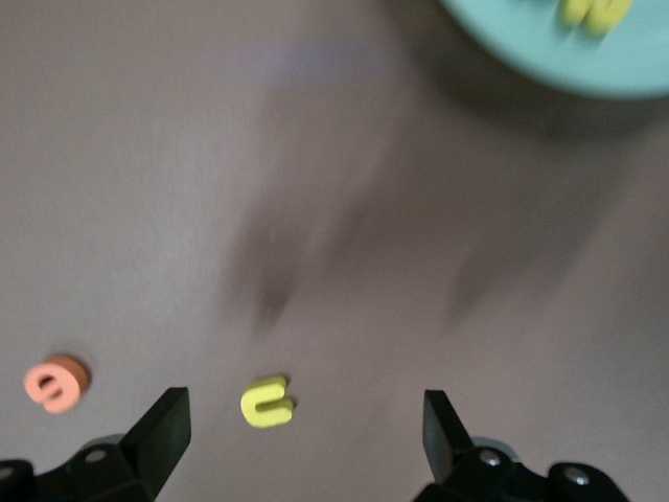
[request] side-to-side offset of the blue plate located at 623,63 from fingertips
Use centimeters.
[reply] 13 cm to the right
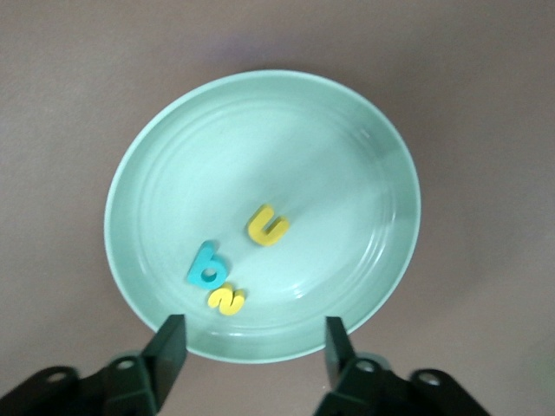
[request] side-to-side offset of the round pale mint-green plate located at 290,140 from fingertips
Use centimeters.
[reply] 2 cm to the right
